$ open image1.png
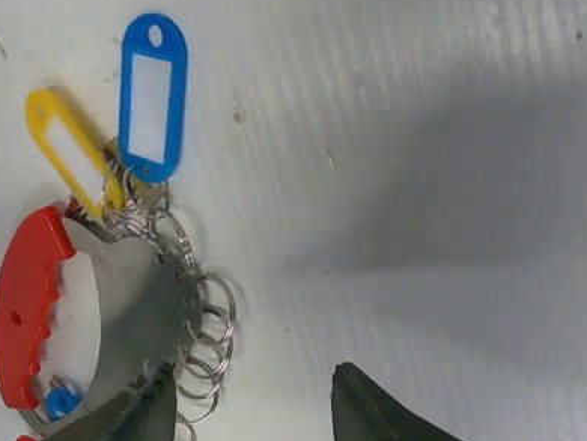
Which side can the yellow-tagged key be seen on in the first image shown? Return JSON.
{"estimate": "left"}
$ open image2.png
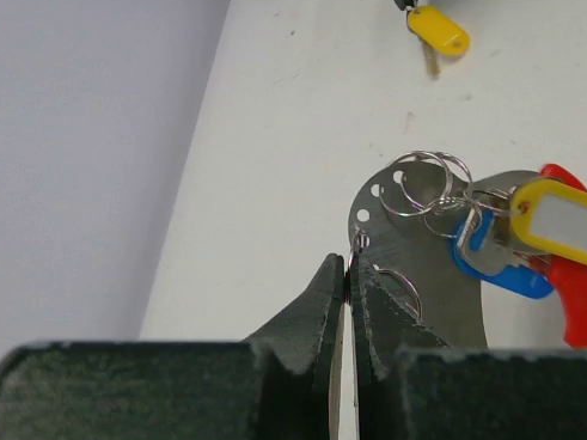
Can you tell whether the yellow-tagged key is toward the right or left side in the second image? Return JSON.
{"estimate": "right"}
